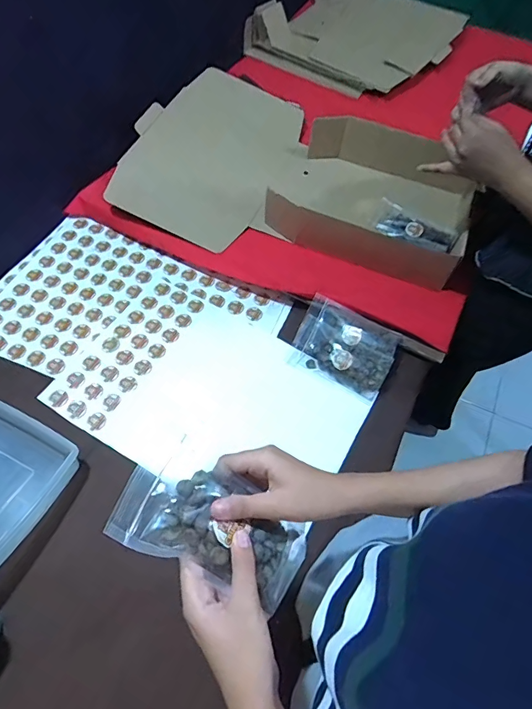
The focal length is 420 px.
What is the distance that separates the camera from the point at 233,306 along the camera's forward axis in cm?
80.2

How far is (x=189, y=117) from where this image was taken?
961 millimetres

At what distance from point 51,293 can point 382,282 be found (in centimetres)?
63.5

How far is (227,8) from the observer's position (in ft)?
3.684

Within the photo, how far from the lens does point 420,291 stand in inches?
32.30

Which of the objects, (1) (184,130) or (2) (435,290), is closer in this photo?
(2) (435,290)

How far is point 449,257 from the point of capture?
2.439ft

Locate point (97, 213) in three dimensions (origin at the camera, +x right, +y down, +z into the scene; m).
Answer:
(-0.338, -0.283, 0.854)

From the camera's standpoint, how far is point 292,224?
82.4 cm

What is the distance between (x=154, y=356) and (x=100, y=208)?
33.5cm

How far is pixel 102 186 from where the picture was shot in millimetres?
858

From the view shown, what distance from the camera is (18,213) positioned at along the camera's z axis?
32.48 inches

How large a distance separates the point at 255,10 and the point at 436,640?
142.8 cm

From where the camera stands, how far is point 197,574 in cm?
33.6

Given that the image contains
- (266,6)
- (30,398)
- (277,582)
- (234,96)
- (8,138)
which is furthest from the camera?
(266,6)

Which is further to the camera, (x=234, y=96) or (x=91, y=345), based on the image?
(x=234, y=96)

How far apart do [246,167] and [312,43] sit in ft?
1.579

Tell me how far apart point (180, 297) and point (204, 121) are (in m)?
0.444

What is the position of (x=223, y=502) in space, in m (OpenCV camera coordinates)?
(-0.035, 0.121, 0.346)

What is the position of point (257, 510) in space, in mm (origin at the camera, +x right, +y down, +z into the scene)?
(-7, 129, 348)

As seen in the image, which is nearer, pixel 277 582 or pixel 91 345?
pixel 277 582

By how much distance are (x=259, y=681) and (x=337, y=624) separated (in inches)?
2.77

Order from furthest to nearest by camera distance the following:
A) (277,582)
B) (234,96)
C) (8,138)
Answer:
(234,96) → (8,138) → (277,582)
